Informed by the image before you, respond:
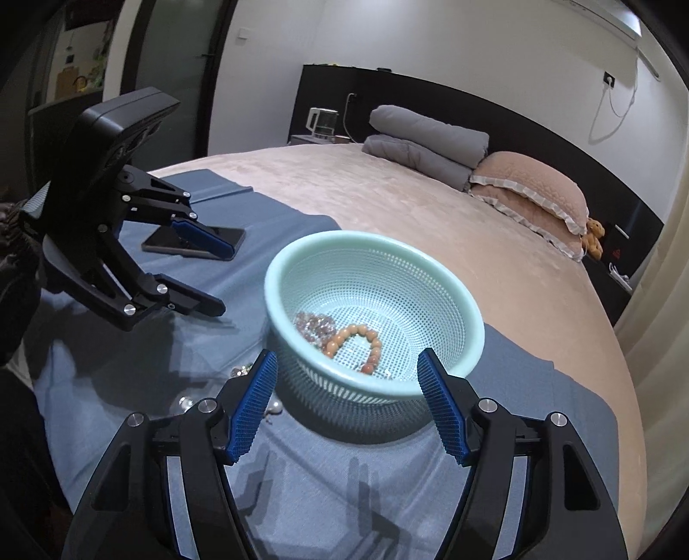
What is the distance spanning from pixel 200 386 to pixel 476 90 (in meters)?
1.863

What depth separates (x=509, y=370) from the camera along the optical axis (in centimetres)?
28.2

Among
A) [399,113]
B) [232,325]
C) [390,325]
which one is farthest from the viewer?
[399,113]

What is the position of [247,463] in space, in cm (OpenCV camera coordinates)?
(-7.2, 13.5, 15.9)

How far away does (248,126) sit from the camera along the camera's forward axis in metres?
1.680

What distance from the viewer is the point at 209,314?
0.167 m

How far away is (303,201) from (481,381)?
0.464m

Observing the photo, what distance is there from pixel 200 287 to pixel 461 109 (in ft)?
5.545

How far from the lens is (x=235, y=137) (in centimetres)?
165.5

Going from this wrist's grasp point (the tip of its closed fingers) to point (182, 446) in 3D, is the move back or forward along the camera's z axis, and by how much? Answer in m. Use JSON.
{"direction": "back", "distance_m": 0.076}

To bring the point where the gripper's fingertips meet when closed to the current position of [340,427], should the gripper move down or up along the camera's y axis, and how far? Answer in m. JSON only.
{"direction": "down", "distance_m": 0.084}

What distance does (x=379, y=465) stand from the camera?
0.180 metres

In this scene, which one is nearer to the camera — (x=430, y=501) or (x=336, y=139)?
(x=430, y=501)

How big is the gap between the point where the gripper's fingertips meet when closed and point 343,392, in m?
0.062

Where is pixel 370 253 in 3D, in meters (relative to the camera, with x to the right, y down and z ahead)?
(0.033, -0.039, 0.314)

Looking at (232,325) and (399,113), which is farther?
(399,113)

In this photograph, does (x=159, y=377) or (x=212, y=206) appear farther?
(x=212, y=206)

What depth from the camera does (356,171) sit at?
88.5 centimetres

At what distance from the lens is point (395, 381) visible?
0.532 ft

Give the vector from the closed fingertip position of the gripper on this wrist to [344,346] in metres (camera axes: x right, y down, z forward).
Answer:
(0.000, 0.026, 0.141)

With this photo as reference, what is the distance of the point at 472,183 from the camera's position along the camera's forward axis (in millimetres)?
1134

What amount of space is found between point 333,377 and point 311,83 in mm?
2346

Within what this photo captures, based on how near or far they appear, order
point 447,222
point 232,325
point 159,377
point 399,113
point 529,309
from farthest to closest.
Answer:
point 399,113 > point 447,222 > point 529,309 > point 232,325 > point 159,377

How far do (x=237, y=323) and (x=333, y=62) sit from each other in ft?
7.322

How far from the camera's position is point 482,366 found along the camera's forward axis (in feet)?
0.925

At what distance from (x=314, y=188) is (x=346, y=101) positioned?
1519 millimetres

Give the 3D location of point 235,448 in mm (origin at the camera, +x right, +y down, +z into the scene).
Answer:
(-31, 47, 62)
